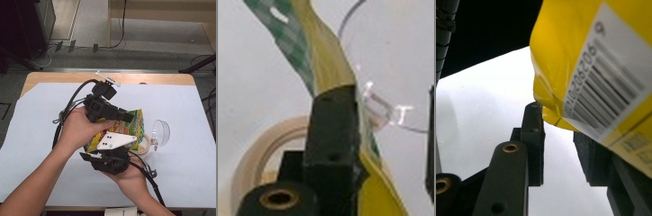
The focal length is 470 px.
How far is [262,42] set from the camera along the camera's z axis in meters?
0.353

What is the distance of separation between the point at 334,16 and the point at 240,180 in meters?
0.212

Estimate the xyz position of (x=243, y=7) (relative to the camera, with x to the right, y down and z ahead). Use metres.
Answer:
(-0.062, -0.075, 0.359)

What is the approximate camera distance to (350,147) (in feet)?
0.280

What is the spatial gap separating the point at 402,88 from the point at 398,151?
0.139 meters

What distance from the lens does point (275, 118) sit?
1.086ft

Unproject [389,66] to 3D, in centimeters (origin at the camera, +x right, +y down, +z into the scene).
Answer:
(3.0, -2.0, 22.4)

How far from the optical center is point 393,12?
0.201 m

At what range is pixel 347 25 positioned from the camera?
20.8cm

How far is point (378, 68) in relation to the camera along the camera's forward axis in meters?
0.225

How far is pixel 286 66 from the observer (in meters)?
0.352

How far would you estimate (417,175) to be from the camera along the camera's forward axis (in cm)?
35.7

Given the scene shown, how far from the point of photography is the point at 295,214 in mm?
71

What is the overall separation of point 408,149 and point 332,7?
132 millimetres

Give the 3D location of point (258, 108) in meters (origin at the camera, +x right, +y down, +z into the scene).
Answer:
(-0.046, 0.000, 0.330)
